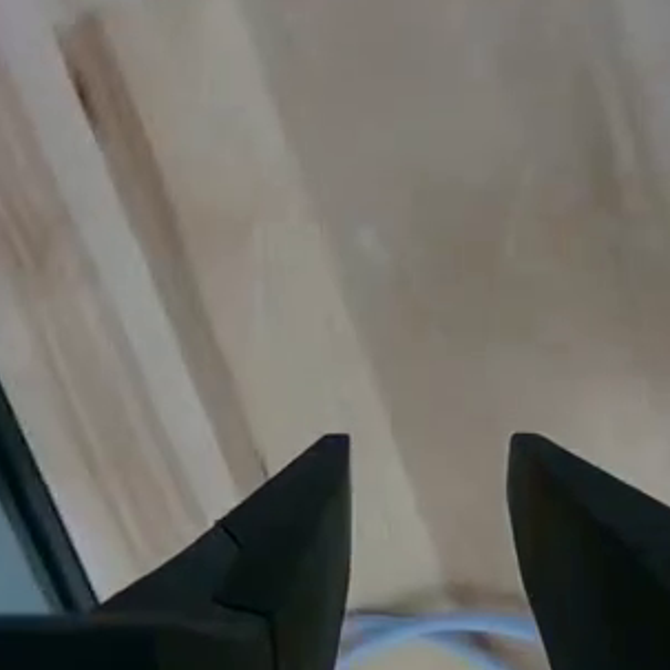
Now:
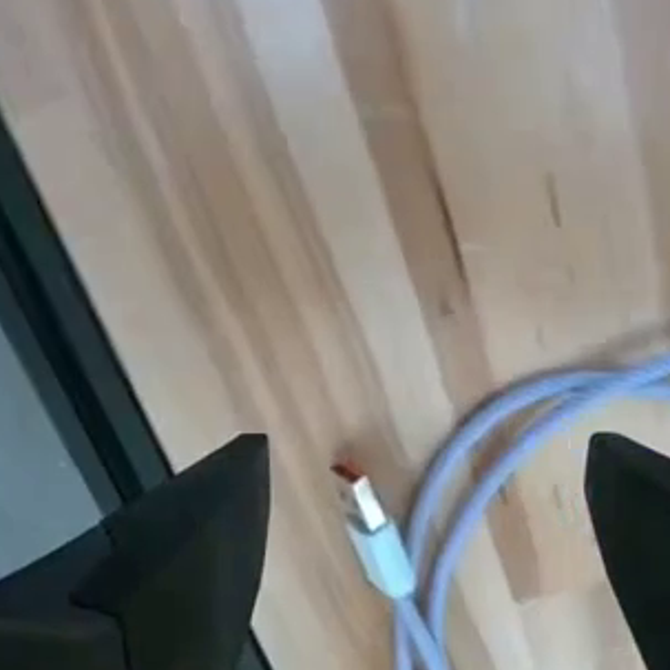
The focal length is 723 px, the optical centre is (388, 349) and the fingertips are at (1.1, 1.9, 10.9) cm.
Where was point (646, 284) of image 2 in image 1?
[419, 542]
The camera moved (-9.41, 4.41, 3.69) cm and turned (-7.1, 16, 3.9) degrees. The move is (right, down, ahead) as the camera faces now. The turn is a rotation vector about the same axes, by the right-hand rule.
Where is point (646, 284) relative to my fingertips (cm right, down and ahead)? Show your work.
Same point in image 1: (419, 542)
Lens distortion: small
With the camera's turn undone = (419, 542) rotated by (7.1, -16, -3.9) degrees = (226, 456)
Parallax in x = 226 − 646 = -420 px
Pixels from centre = 226 − 388 = -162 px
Depth = (focal length × move right − pixels from centre × move ahead) / parallax = (723 × (-9.41) − (-162) × 3.69) / (-420) = (-6803.43 − (-597.78)) / (-420) = -6205.65 / (-420) = 14.8 cm
Right of the camera = (x − centre x) × depth / focal length = (646 − 388) × 14.8 / 723 = 5.3 cm
Down from the camera = (y − centre y) × depth / focal length = (284 − 349) × 14.8 / 723 = -1.3 cm
From the fingertips = (right, down, depth) − fingertips = (5.3, -1.3, 14.8) − (1.1, 1.9, 10.9) = (4.2, -3.2, 3.9) cm
Is that point where the fingertips would close? no
